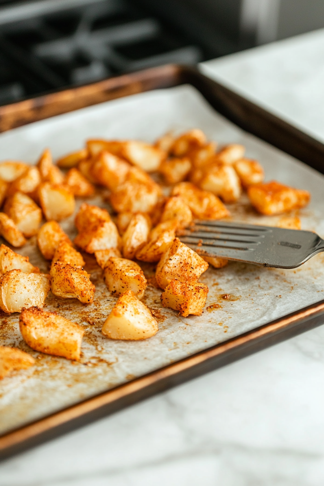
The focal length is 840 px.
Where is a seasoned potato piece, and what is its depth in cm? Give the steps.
Position in the image: (51, 333)
Opposite edges: (19, 317), (80, 348)
Span in pixels = sqrt((80 - 19)**2 + (348 - 317)**2) = 68 px
Physical span ~ 4.0 cm
Depth = focal length * physical span / span in pixels = 840 * 4.0 / 68 = 49.4 cm
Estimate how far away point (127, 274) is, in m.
0.54
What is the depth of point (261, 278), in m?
0.56
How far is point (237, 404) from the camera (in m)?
0.47
